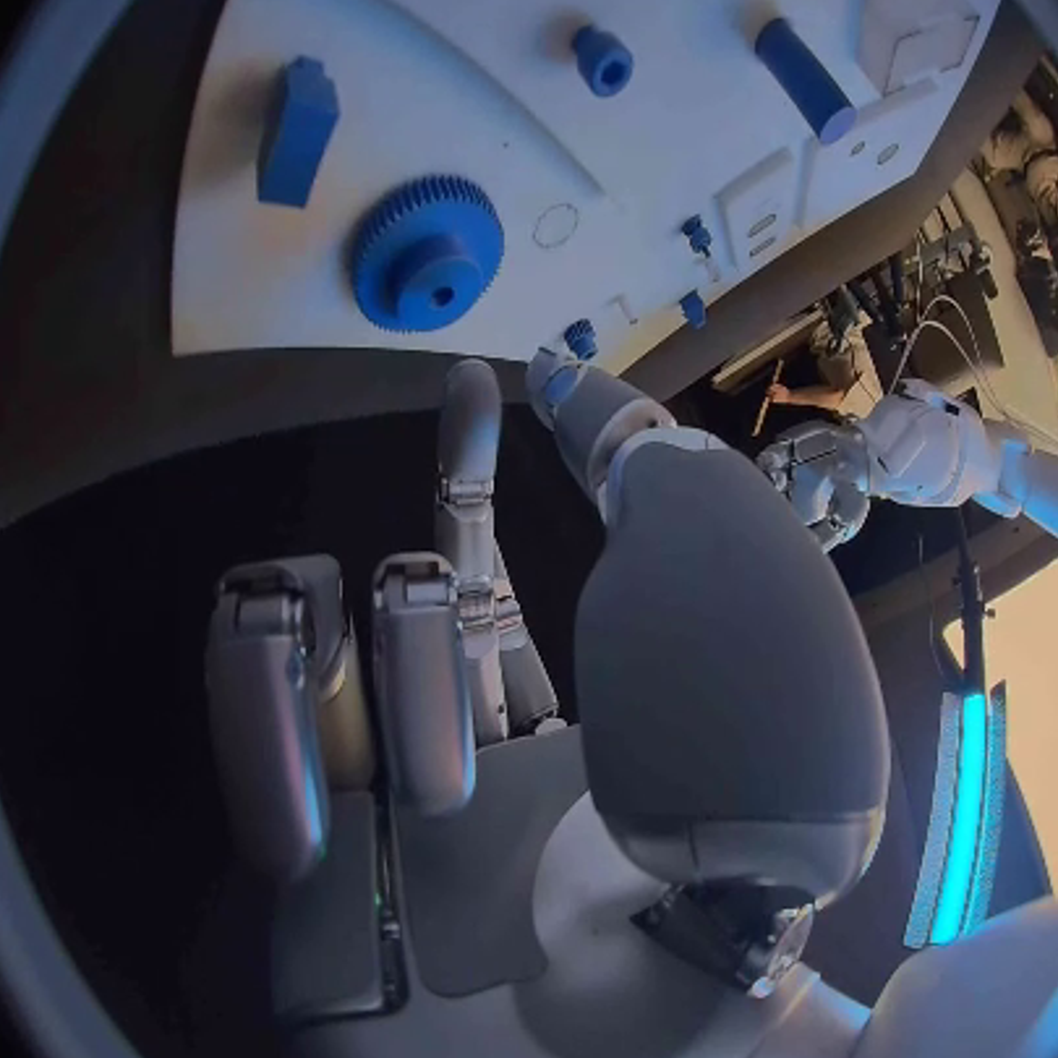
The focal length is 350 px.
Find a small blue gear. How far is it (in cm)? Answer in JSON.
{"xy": [432, 246], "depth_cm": 10.3}
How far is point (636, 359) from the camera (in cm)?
39.5
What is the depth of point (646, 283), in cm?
24.2
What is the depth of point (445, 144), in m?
0.087
